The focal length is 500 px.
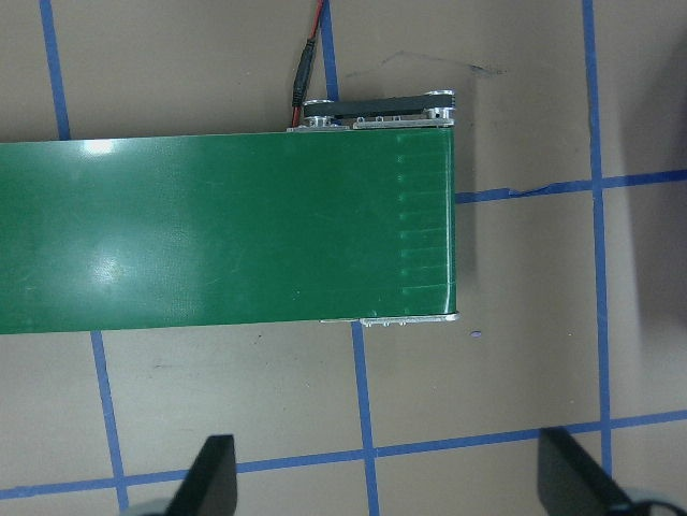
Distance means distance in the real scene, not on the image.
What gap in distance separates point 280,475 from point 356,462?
76mm

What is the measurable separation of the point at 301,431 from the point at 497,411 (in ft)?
0.640

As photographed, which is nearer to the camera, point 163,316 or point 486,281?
point 163,316

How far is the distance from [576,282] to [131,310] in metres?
0.402

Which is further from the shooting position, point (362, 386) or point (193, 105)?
point (362, 386)

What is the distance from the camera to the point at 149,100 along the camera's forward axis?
1.452 ft

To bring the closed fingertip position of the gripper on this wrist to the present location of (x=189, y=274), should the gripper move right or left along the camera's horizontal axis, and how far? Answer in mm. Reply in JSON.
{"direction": "left", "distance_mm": 137}

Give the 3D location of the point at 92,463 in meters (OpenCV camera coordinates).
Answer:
(-0.250, 0.203, 0.481)

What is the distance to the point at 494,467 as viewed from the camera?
49.9 cm

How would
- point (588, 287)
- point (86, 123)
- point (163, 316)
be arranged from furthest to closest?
1. point (588, 287)
2. point (86, 123)
3. point (163, 316)

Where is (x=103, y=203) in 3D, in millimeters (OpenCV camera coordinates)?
(-189, -39, 380)

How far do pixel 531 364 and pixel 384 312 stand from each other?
0.614 feet

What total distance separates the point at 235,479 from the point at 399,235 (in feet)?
0.884

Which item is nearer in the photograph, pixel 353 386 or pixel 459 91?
pixel 459 91

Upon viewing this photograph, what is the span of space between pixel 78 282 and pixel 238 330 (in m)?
0.145

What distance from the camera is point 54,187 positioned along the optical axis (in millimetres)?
377

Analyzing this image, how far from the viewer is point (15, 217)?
378mm

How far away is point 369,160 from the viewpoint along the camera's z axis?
1.265ft

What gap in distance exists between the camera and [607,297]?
0.482m

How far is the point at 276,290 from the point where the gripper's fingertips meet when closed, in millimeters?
245

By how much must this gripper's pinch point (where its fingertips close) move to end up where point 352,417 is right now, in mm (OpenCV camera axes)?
(-8, 100, 327)

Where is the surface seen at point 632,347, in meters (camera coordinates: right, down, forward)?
(0.280, 0.092, 0.490)

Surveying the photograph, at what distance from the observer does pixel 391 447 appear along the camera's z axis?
491 mm

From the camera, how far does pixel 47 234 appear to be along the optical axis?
1.250 ft

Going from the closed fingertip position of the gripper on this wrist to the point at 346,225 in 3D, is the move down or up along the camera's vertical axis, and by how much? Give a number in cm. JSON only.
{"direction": "up", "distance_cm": 8.3}

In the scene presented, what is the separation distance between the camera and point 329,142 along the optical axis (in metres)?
0.383

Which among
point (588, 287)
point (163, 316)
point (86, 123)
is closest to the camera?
point (163, 316)
